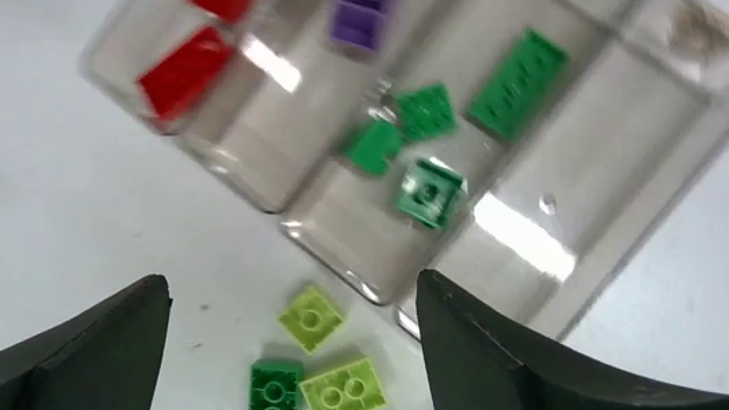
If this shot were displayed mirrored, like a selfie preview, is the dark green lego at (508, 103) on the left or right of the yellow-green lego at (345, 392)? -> Left.
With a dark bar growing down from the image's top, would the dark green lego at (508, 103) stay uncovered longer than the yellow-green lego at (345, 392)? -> No.
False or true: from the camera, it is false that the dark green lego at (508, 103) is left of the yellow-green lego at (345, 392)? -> True.
